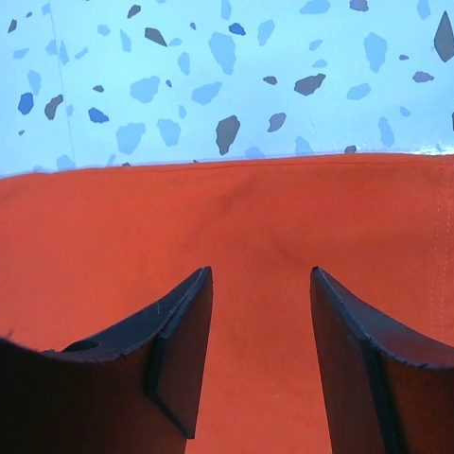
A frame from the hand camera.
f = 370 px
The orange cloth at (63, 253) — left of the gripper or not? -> Yes
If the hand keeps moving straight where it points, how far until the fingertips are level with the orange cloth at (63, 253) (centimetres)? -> Approx. 7.6 cm
